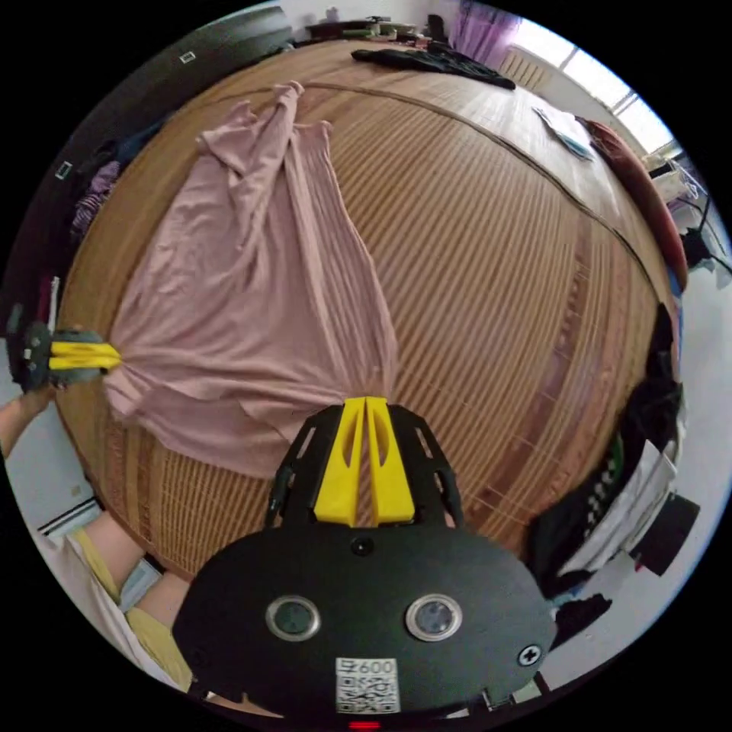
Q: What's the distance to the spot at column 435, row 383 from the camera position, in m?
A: 0.223
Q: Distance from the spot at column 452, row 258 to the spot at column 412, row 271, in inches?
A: 2.1
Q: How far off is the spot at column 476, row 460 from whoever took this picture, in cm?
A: 21.9
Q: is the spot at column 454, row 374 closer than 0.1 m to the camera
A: no
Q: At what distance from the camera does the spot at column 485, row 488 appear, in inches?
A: 8.6
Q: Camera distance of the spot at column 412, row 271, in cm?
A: 21.7
